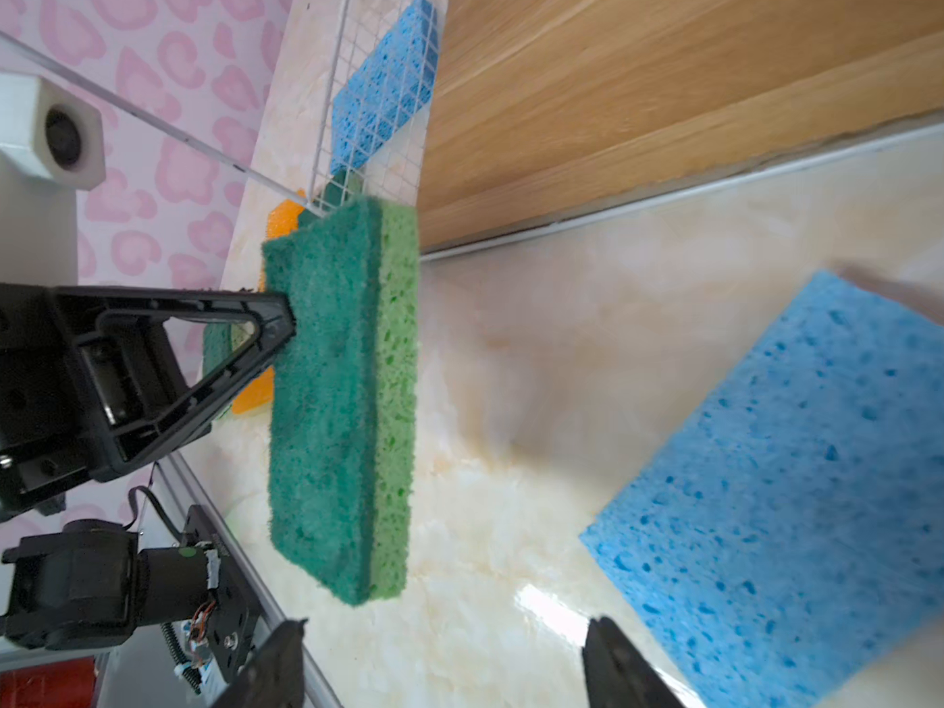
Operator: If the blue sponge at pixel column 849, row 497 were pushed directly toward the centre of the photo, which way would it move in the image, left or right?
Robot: left
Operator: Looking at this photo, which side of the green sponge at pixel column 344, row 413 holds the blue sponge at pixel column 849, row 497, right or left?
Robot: right
